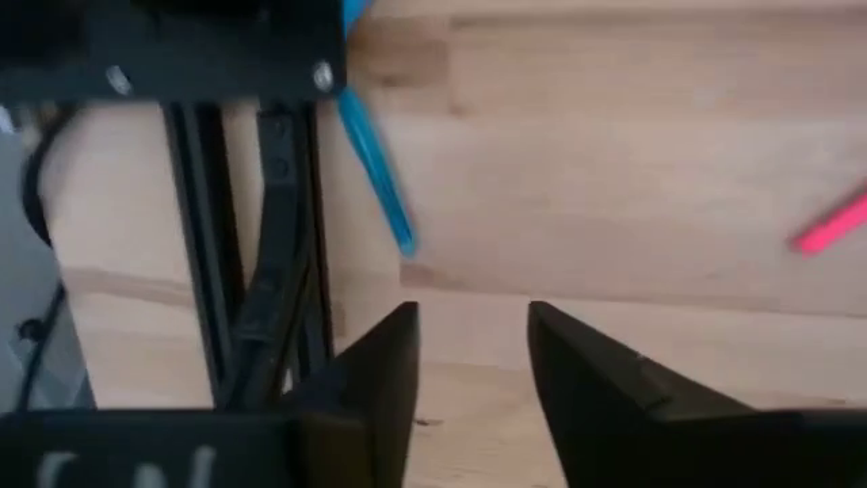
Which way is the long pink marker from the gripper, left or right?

Right.

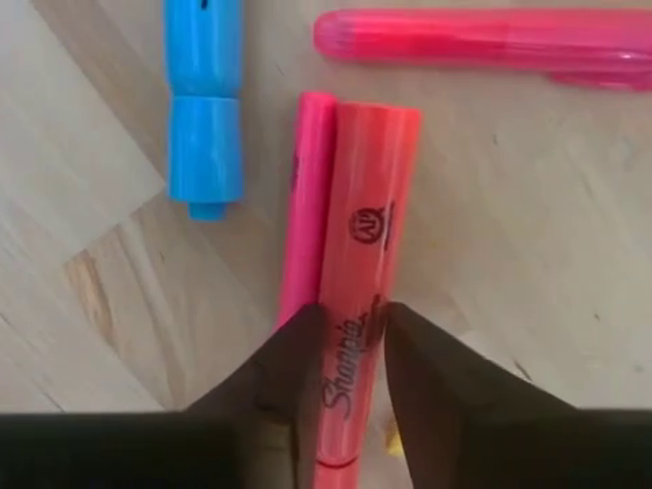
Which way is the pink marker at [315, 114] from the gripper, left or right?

Left.

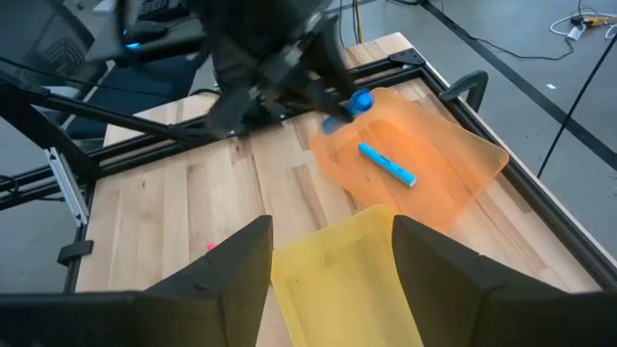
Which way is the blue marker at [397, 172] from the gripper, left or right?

Right.

